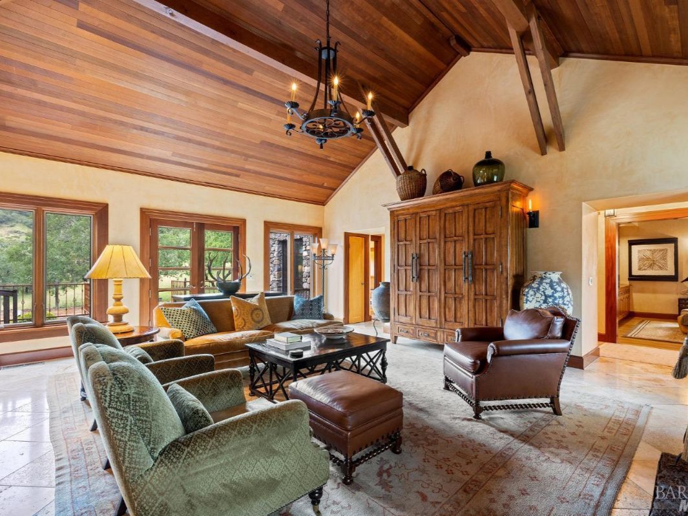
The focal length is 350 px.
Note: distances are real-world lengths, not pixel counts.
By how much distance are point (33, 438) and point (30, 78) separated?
363 centimetres

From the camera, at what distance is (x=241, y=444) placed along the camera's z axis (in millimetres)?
1375

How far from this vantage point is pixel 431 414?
9.39ft

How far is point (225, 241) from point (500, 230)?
450 cm

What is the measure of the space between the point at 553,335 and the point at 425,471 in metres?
1.66

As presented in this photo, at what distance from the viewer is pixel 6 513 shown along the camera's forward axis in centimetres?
170

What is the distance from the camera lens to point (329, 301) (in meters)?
7.56

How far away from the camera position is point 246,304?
14.1ft

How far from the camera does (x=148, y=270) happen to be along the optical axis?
540 centimetres

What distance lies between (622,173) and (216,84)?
5022 millimetres

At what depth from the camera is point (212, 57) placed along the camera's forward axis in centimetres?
421

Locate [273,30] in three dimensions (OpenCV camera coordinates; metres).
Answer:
(-0.81, -2.61, 4.04)

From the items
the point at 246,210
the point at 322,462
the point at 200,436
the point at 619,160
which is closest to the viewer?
the point at 200,436

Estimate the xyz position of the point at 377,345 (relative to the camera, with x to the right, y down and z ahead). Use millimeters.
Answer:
(326, 869, 3513)

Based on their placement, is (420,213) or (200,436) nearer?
(200,436)

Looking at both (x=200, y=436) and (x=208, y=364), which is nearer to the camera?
(x=200, y=436)

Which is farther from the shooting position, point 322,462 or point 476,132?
point 476,132

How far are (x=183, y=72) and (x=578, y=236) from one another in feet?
17.1

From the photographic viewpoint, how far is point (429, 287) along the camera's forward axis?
5180 millimetres

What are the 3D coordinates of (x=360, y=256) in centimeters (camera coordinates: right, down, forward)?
(34, -4, 770)

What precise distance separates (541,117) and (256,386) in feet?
15.7

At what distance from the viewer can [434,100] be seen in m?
5.79

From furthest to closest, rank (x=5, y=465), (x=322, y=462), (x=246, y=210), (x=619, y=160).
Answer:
1. (x=246, y=210)
2. (x=619, y=160)
3. (x=5, y=465)
4. (x=322, y=462)
